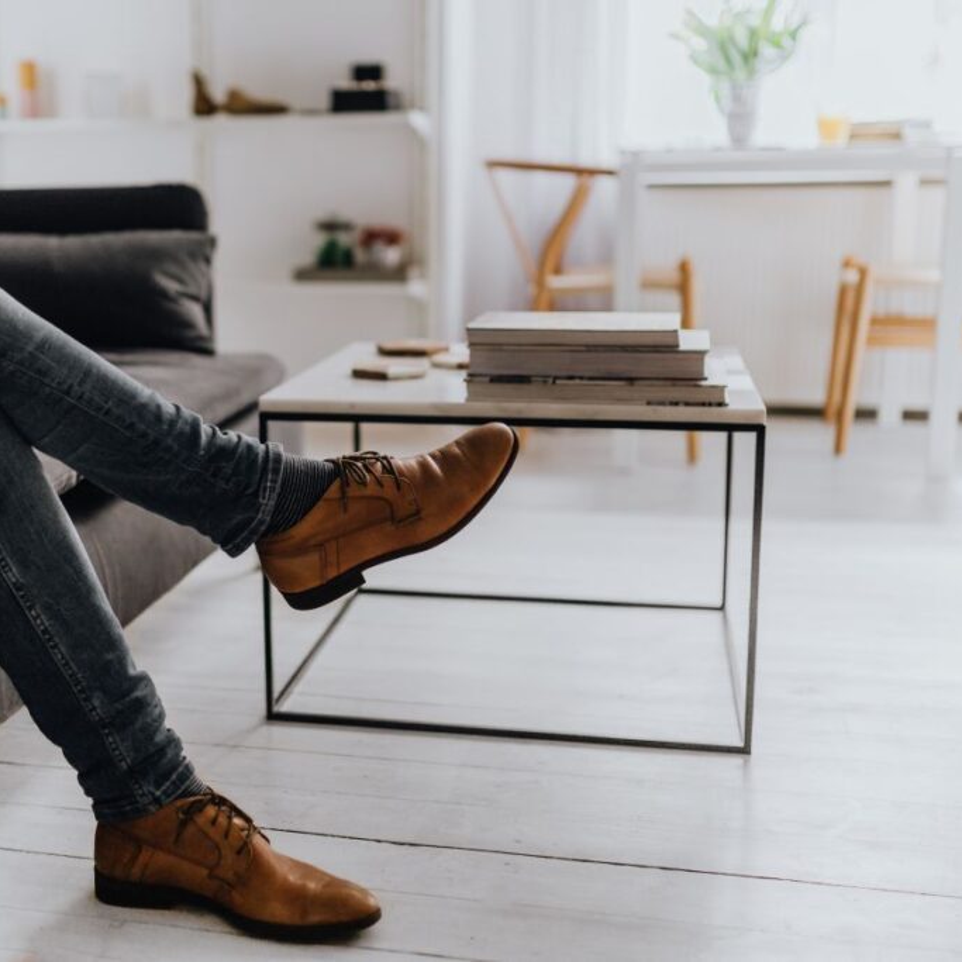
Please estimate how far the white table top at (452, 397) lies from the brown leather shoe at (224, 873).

0.66 meters

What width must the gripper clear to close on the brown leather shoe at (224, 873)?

0.10 meters

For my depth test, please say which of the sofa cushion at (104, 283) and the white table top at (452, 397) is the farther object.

The sofa cushion

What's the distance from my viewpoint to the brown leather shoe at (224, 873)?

2.11 meters

